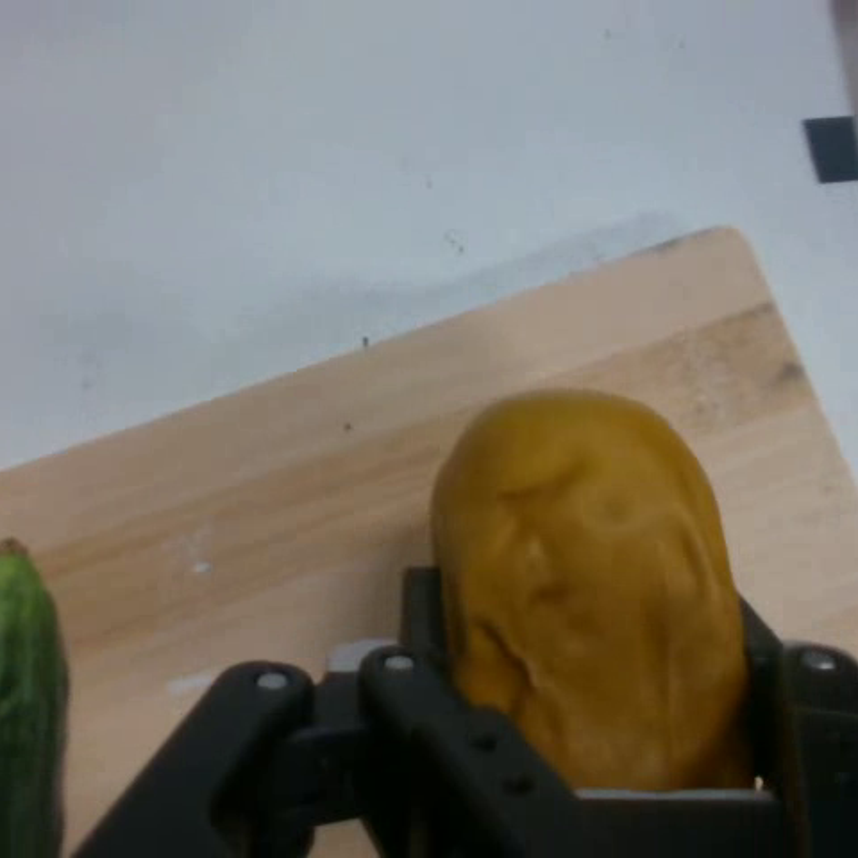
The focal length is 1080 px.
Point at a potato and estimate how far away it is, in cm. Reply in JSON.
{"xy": [588, 581], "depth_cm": 14.6}
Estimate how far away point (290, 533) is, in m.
0.25
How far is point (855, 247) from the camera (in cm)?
27.4
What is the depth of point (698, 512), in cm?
15.5
